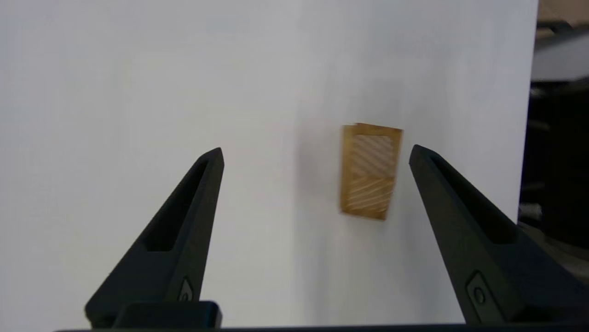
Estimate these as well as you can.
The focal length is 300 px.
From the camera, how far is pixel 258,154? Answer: about 238 millimeters
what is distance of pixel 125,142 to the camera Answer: about 248 millimeters
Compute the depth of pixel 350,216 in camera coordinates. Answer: about 235 millimeters
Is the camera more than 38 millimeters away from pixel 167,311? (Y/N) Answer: Y
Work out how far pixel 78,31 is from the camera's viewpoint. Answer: about 244 millimeters
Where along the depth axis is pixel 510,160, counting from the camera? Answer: about 220 millimeters
